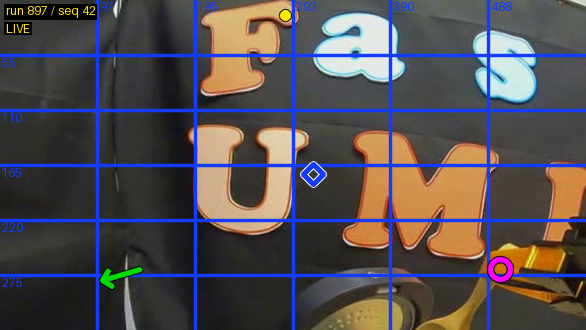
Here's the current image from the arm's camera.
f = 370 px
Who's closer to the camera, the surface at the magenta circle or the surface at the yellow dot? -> the surface at the magenta circle
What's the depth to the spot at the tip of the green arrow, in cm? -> 84.4 cm
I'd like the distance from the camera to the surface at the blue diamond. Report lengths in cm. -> 88.8 cm
